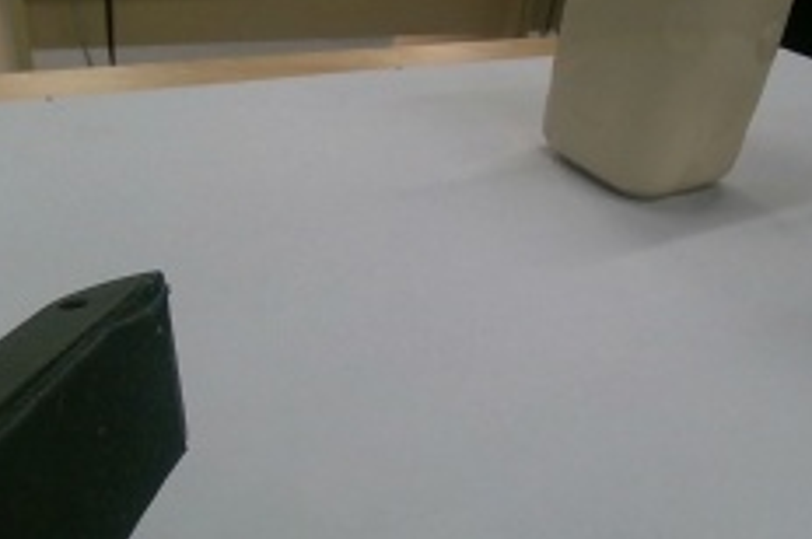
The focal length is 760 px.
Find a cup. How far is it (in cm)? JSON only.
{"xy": [670, 61], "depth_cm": 31.7}
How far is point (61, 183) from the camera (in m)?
0.296
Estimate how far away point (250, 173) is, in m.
0.327
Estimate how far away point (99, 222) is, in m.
0.276
